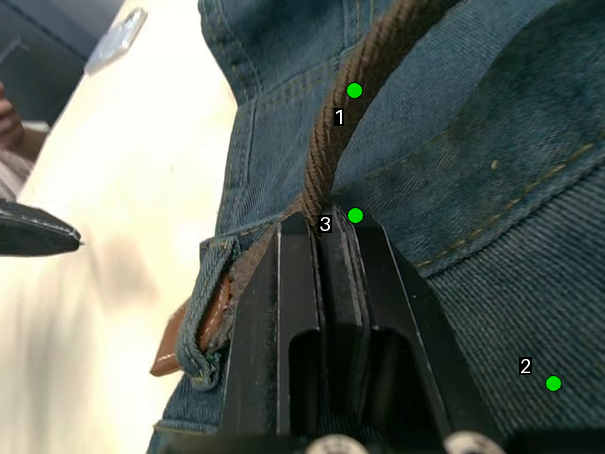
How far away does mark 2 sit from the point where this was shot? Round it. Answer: 7 cm from the camera.
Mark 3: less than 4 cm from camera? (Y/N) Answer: N
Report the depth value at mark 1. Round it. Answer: Looks like 7 cm.
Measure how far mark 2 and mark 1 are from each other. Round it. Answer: They're about 7 cm apart.
